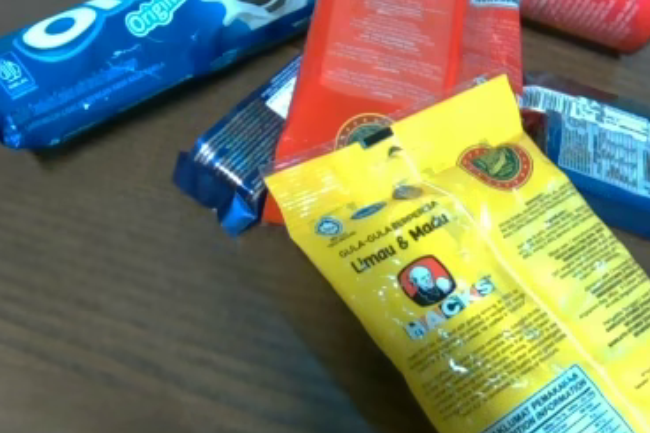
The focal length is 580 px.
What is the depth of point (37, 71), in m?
0.200
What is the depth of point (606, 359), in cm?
18.2
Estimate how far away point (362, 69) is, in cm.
22.0
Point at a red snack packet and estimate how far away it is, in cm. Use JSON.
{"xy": [412, 30], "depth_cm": 23.0}
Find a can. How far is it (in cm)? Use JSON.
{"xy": [608, 7], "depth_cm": 27.6}
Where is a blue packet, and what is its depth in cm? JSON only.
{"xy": [181, 23], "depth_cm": 22.5}
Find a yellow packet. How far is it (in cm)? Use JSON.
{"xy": [566, 377], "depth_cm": 17.7}
